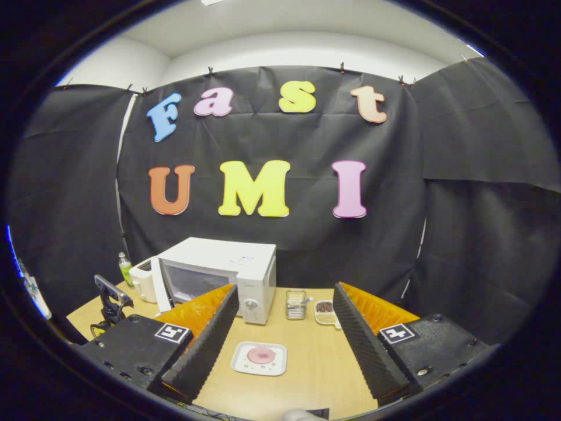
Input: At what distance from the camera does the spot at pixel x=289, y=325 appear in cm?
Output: 53.7 centimetres
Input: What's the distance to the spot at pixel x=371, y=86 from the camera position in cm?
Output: 70.1 centimetres
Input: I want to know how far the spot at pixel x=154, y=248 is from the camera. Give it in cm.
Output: 94.9 centimetres
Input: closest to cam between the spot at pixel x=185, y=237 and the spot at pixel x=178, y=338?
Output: The spot at pixel x=178, y=338
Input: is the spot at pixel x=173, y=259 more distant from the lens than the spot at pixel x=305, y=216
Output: No
